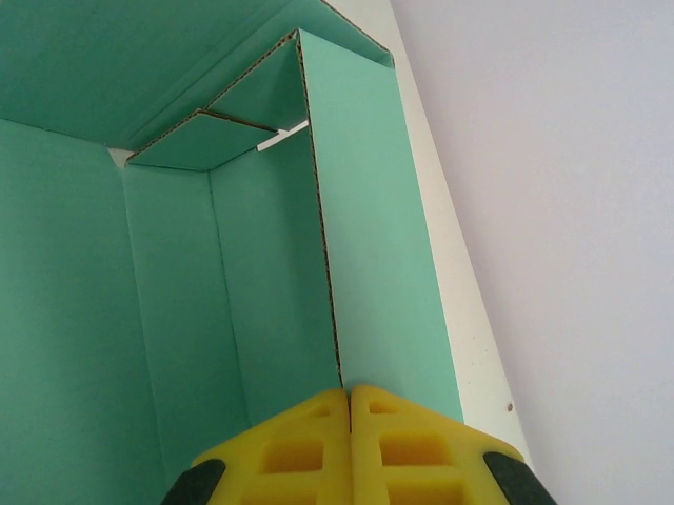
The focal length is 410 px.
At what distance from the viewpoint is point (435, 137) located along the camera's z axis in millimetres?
429

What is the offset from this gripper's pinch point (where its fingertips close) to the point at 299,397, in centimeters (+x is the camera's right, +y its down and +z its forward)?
(-1.6, 1.8, 5.9)

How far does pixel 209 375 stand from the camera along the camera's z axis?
0.163m

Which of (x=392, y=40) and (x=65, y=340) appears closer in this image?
(x=65, y=340)

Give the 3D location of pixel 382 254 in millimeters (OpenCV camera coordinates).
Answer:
(12, 1, 109)

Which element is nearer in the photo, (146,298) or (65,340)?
(65,340)

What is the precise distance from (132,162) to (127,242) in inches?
1.26

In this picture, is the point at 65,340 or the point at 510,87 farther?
the point at 510,87

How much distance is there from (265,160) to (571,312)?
0.339 m

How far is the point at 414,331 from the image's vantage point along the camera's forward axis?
0.111m

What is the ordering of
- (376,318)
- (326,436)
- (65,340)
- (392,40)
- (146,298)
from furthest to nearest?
(392,40) → (146,298) → (65,340) → (376,318) → (326,436)

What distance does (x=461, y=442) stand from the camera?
0.066 m

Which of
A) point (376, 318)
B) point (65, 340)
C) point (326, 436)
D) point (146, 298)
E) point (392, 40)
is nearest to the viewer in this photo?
point (326, 436)

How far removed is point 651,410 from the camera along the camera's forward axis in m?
0.356

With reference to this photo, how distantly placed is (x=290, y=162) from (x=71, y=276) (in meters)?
0.085

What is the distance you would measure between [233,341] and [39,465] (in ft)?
0.248

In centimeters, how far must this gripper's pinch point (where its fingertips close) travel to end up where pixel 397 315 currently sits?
2.8

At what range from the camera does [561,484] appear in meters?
0.411

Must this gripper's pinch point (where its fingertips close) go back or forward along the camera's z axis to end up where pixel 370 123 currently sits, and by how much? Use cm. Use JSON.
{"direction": "forward", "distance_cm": 2.1}

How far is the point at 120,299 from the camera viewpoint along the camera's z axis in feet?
0.477

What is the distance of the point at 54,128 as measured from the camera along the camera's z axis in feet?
0.444

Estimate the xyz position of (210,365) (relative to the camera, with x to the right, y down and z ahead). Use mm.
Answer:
(-52, 46, 165)

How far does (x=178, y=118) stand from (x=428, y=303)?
0.342ft

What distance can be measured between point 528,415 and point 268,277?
373 mm

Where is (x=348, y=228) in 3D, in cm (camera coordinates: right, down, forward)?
(0.2, -0.6, 10.3)

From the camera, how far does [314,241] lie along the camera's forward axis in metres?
0.153

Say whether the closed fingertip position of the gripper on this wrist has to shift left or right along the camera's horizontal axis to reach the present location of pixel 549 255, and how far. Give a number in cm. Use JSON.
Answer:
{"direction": "right", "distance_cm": 19.5}
